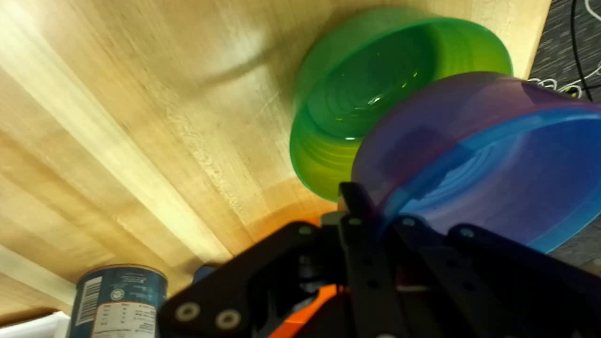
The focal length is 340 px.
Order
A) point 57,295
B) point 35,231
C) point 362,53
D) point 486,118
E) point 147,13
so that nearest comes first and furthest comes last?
point 486,118 < point 147,13 < point 362,53 < point 35,231 < point 57,295

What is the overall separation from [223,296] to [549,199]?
0.170 metres

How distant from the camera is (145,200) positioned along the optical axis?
24.8 centimetres

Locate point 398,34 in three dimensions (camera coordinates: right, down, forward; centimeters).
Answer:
(5.3, -7.4, 18.8)

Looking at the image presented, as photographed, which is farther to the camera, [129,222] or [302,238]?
[129,222]

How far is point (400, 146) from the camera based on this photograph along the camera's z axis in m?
0.129

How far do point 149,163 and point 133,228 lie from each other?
7.3cm

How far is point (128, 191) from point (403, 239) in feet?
0.643

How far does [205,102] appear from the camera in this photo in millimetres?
200

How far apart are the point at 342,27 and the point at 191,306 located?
0.499 ft

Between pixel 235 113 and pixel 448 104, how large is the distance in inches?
4.97

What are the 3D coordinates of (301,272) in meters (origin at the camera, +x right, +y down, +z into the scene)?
(0.000, 0.035, 0.118)

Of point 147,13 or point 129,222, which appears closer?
point 147,13

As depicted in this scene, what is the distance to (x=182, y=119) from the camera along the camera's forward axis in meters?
0.205

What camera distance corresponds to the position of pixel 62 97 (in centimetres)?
18.1

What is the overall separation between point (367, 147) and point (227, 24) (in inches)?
3.67

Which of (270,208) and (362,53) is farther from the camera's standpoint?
(270,208)

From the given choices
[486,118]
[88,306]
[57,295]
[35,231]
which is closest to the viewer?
[486,118]

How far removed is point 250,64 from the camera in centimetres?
18.9

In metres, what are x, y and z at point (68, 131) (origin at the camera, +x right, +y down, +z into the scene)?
(-0.132, -0.021, 0.196)

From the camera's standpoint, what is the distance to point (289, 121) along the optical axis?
223 mm

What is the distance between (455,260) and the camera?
97 mm

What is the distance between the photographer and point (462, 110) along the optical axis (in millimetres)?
120
